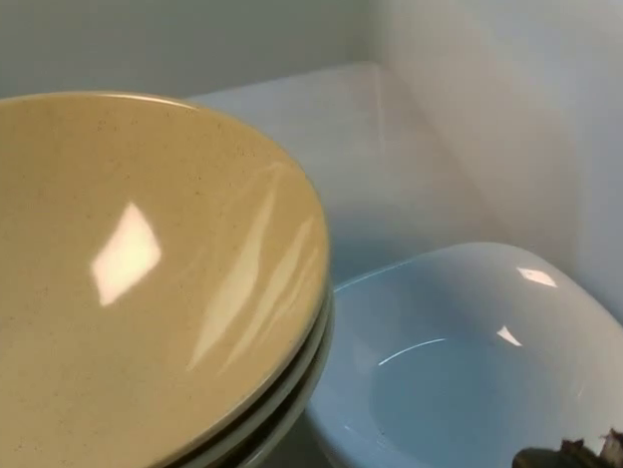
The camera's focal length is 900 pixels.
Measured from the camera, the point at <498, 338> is 40.4 cm away.
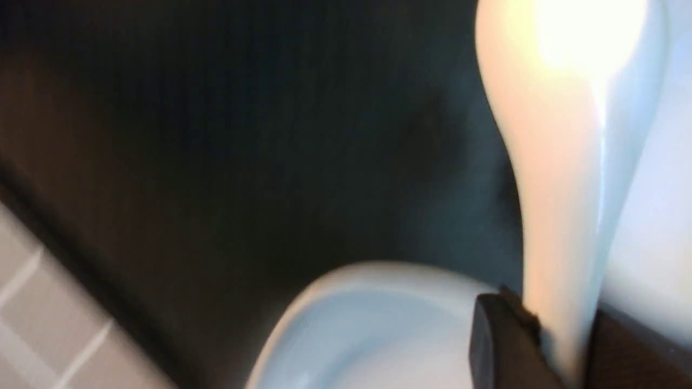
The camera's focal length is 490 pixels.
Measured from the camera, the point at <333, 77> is 21.3 cm away.
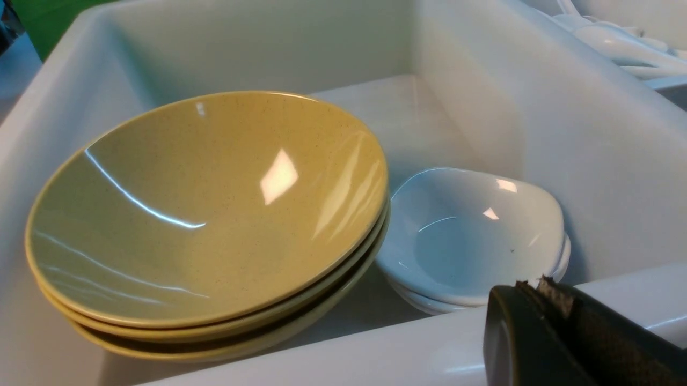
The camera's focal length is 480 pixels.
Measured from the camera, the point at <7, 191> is 29.4 cm away.
